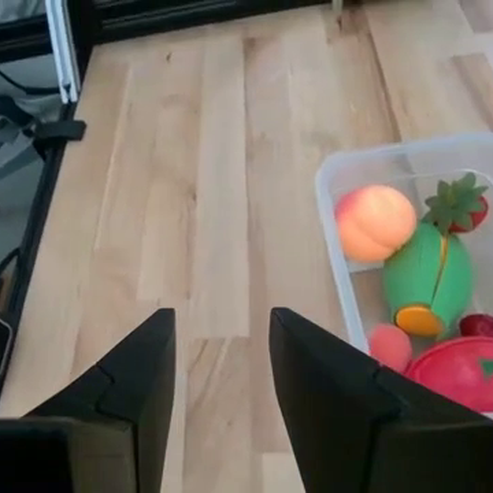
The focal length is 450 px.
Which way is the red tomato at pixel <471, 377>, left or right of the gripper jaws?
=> right
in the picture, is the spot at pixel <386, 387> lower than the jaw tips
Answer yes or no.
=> yes
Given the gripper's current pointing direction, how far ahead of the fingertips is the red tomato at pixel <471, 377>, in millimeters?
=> 100 mm
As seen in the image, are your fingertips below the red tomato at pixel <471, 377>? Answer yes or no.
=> no
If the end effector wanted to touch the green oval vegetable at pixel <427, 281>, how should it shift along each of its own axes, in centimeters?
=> right: 13.3 cm, down: 5.5 cm, forward: 14.7 cm
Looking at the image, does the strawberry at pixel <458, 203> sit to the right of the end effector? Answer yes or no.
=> yes
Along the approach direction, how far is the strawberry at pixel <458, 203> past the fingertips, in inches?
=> 7.1 in
